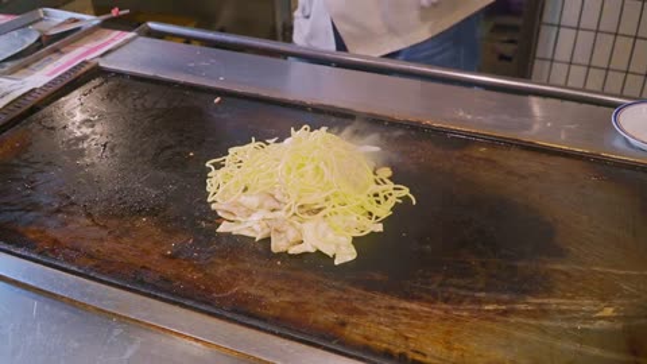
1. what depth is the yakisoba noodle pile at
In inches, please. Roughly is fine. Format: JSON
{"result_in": 46}
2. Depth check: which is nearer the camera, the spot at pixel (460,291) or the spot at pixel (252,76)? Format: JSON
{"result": "spot at pixel (460,291)"}
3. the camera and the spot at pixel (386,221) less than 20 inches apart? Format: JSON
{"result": false}
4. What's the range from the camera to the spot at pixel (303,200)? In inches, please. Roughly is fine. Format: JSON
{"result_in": 46}
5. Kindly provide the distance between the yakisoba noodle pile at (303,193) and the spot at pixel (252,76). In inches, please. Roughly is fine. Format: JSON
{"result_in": 13}
